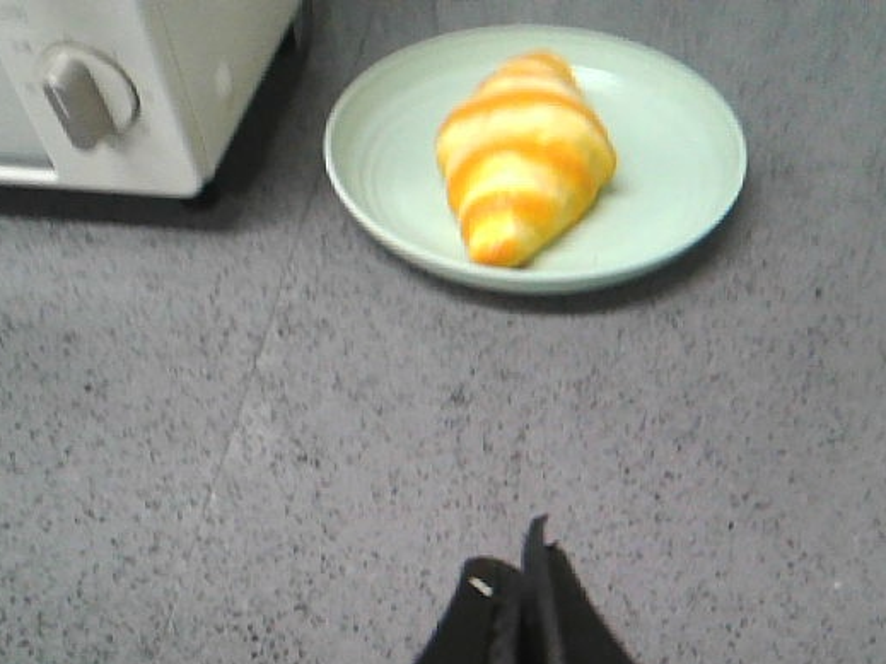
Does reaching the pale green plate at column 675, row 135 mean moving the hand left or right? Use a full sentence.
To reach the pale green plate at column 675, row 135, the hand has to go right.

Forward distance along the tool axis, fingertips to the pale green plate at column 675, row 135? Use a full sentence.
The fingertips would draw even with the pale green plate at column 675, row 135 after a forward move of 34.6 cm.

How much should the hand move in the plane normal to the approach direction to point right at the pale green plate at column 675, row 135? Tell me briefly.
Go 8.2 cm right and 4.2 cm up.

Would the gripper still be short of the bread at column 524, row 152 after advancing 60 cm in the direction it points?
No.

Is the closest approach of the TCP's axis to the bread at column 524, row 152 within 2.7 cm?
No.

